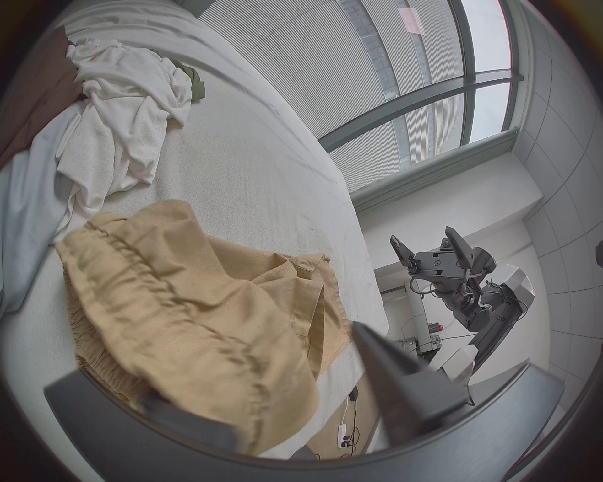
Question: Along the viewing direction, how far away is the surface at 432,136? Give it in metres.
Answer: 1.182m

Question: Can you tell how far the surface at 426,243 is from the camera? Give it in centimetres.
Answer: 161.9cm

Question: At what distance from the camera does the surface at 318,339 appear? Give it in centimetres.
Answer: 19.9cm

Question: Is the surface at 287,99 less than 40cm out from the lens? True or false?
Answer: false

